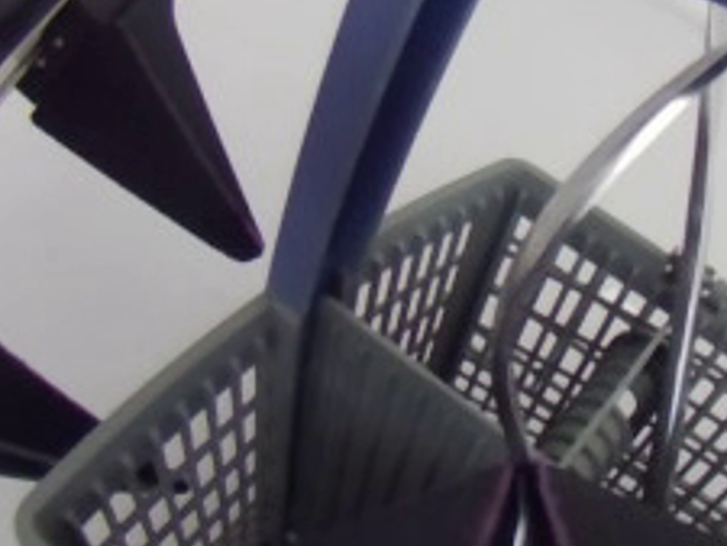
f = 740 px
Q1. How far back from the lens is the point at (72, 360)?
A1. 26.3 centimeters

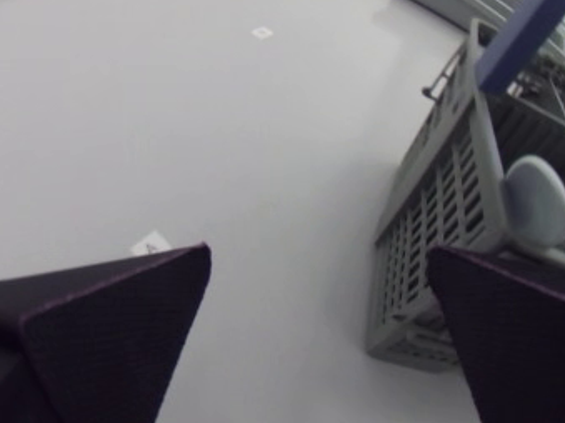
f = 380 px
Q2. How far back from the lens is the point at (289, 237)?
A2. 21.0 centimeters

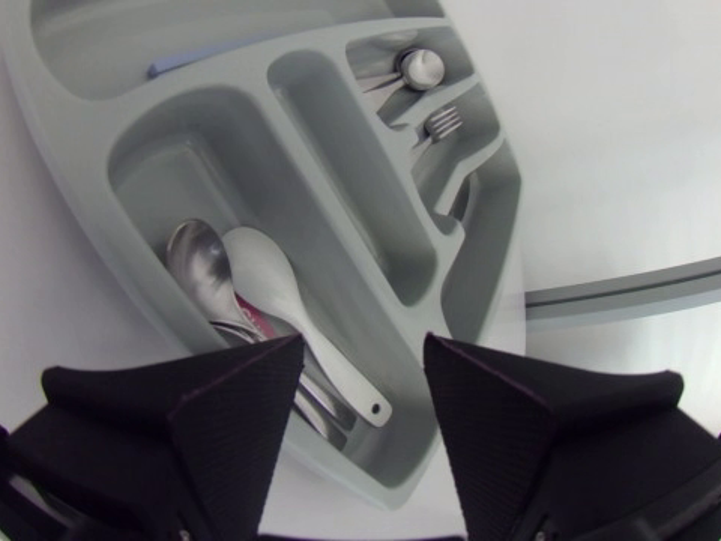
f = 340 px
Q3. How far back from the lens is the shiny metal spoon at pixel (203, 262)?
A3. 10.6 centimeters

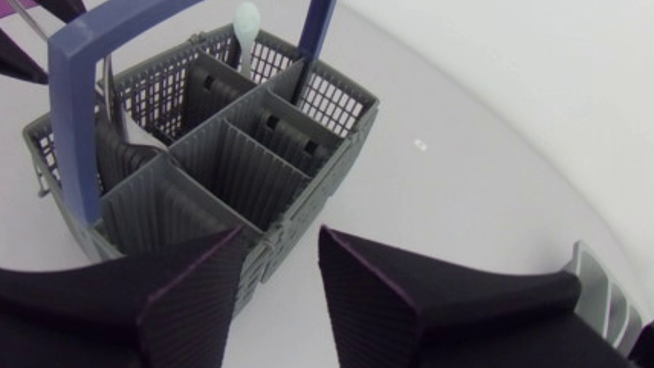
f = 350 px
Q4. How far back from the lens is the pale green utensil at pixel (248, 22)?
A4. 27.4 centimeters

